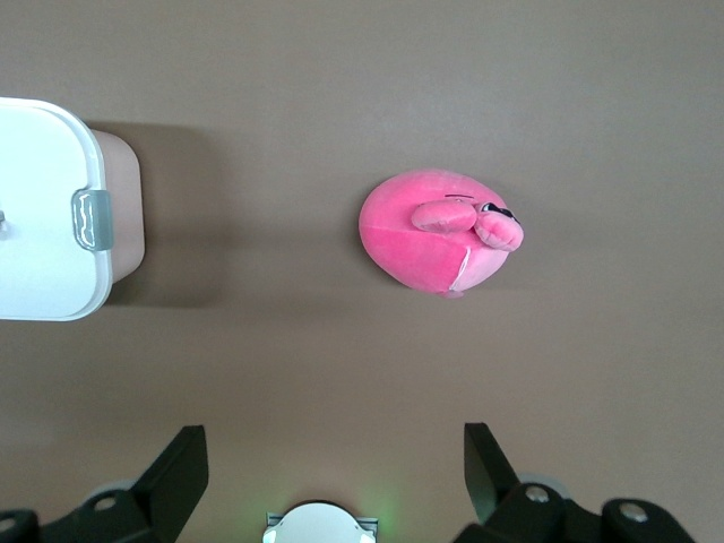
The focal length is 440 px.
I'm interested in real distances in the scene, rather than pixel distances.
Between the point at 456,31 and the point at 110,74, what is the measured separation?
45.0 centimetres

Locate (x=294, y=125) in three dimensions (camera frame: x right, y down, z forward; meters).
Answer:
(-0.093, -0.196, 0.577)

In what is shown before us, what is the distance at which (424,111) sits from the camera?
570mm

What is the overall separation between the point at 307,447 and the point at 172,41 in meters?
0.61

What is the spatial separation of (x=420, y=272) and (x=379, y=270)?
13.2cm

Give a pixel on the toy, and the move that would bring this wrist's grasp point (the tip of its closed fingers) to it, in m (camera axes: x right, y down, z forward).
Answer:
[436, 233], offset (0.084, -0.101, 0.287)

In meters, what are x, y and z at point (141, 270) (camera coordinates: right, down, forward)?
(-0.320, -0.003, 0.626)

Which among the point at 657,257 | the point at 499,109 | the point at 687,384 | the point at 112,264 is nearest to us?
the point at 112,264

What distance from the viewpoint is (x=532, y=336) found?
2.093ft

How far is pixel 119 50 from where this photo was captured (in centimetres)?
55.9

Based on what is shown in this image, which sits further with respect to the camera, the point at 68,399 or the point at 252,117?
the point at 68,399

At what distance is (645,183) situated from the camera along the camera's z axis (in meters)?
0.58

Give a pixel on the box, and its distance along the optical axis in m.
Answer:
(51,221), 0.461 m

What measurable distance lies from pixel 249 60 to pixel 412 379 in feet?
1.62

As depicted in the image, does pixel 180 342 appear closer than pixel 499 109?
No

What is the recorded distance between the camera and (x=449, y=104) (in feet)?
1.86

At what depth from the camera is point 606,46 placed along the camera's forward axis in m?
0.55

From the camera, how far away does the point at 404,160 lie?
0.58m

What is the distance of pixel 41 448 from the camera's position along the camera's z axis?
0.69m
